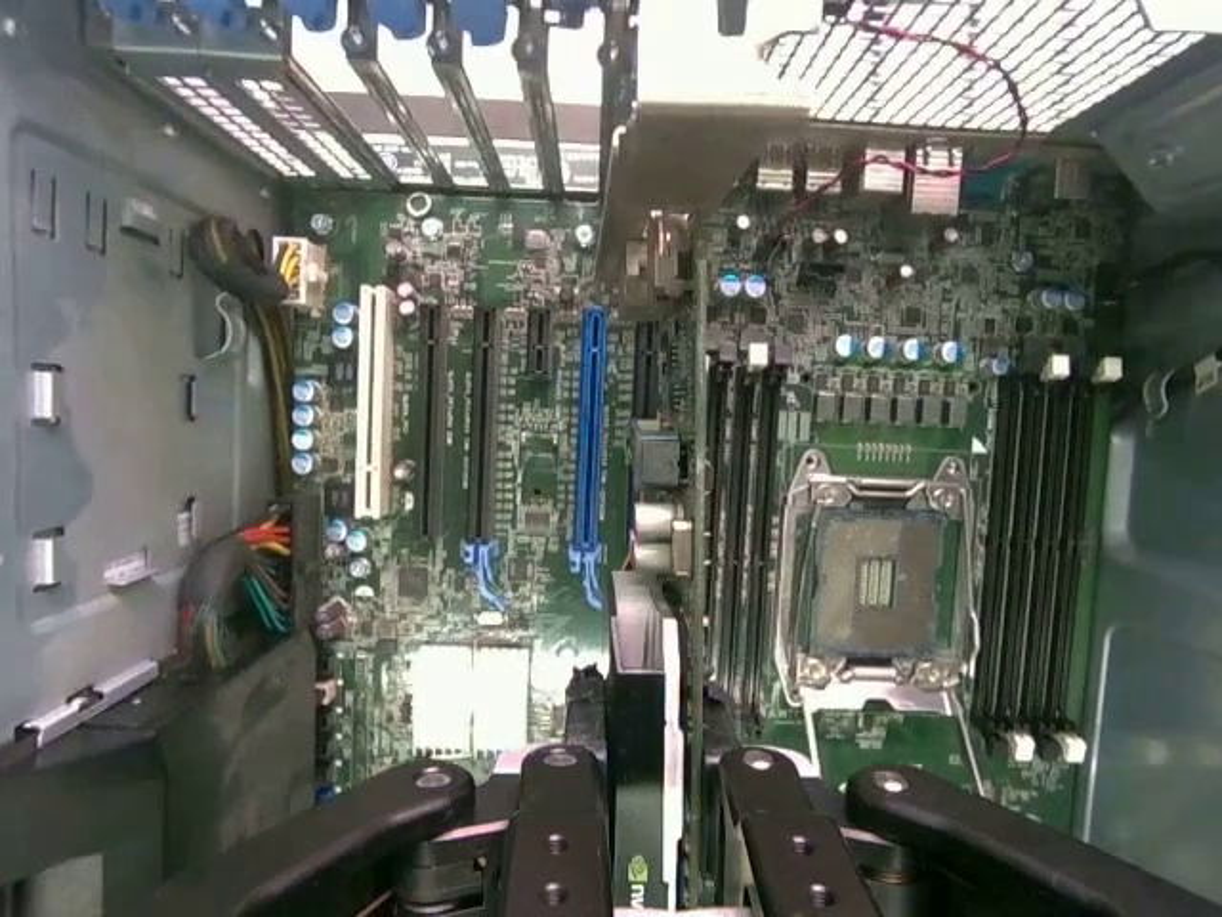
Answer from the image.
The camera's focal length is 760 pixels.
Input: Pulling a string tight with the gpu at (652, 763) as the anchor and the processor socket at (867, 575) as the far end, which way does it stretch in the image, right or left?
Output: right
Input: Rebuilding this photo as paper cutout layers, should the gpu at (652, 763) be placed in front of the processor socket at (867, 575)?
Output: yes
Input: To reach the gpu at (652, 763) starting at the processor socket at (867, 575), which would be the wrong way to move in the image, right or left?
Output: right
